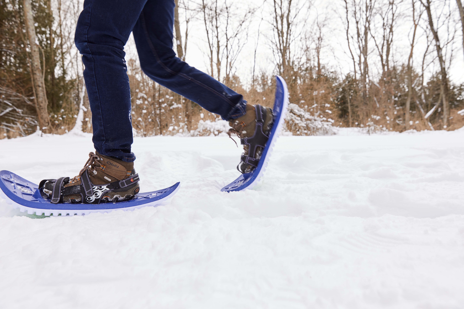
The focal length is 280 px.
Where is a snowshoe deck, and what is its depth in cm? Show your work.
Pixel: (270, 144)
Edges: (243, 189), (286, 84)
Size in pixels = √((286 - 243)² + (189 - 84)²) = 113 px
Real size ≈ 41.4 cm
Distance from the camera = focal length × real size / size in pixels = 280 × 41.4 / 113 = 102.6 cm
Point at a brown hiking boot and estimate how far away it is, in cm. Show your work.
Pixel: (95, 182)
Edges: (42, 191), (137, 175)
Size in pixels = √((137 - 42)² + (191 - 175)²) = 96 px
Real size ≈ 27.9 cm
Distance from the camera = focal length × real size / size in pixels = 280 × 27.9 / 96 = 81.4 cm
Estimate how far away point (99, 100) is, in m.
0.79
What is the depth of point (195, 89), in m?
0.97
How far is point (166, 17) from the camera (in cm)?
96.4
